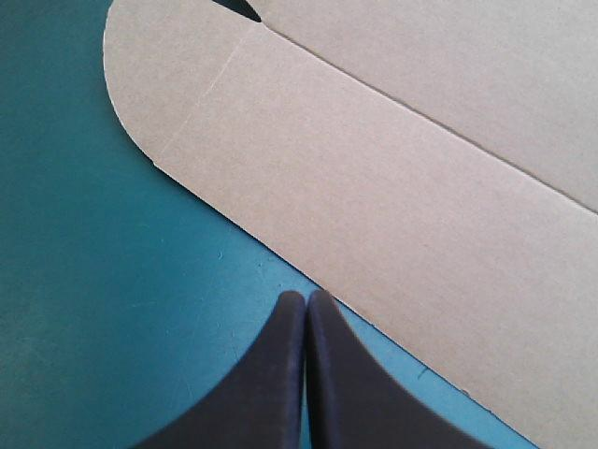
**Question:** How far off is the spot at pixel (81, 428) from whoever took this picture?
**Answer:** about 20.2 centimeters

**Question:** What is the distance between the camera and the spot at pixel (587, 311)?
**Answer:** about 21.5 centimeters

**Question:** Depth comparison between the spot at pixel (217, 365) and the spot at pixel (272, 380): which is farther?
**Answer:** the spot at pixel (217, 365)

**Question:** Work out how far the spot at pixel (277, 367) is from the camera's viewpoint.
**Answer:** about 8.2 centimeters

